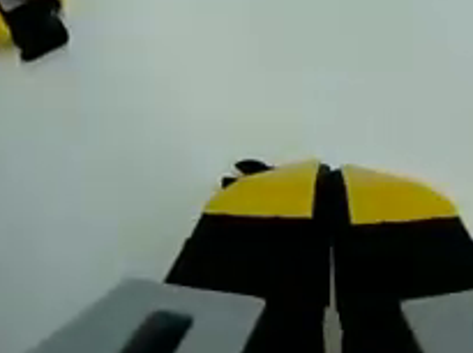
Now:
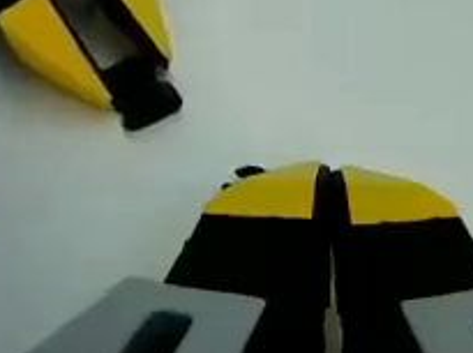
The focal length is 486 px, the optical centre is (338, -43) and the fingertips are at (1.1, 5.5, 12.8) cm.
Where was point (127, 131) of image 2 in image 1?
[23, 62]
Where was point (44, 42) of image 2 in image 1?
out of view
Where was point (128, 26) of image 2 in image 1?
out of view
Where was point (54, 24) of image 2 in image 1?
out of view
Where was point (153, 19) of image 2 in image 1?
out of view
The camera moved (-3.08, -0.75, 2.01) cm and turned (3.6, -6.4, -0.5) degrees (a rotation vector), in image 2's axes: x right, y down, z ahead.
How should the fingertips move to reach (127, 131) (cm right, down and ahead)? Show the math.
Same point in image 1: (23, 62)
Lens distortion: noticeable, but triangulation still works here
With the camera's turn undone = (23, 62) rotated by (-3.6, 6.4, 0.5) degrees = (90, 84)
Shift in y = 84 - 131 = -47 px
Pixels from centre = 84 - (-43) = 127 px
Depth = (focal length * move down - pixels from centre * move ahead) / shift = (486 * (-0.75) - 127 * 2.01) / (-47) = (-364.5 - 255.27) / (-47) = -619.77 / (-47) = 13.2 cm
Right of the camera ~ -6.5 cm
Down from the camera ~ 5.3 cm
From the fingertips = (right, down, depth) - fingertips = (-6.5, 5.3, 13.2) - (1.1, 5.5, 12.8) = (-7.6, -0.2, 0.4) cm
Is that point where the fingertips would close? no
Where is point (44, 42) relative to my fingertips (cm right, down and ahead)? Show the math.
Same point in image 1: out of view, so can't triangulate
Depth by eye ~ 14.5 cm
Right of the camera ~ -10.2 cm
Down from the camera ~ 3.0 cm
From the fingertips = (right, down, depth) - fingertips = (-10.2, 3.0, 14.5) - (1.1, 5.5, 12.8) = (-11.3, -2.5, 1.7) cm
Is that point where the fingertips would close? no
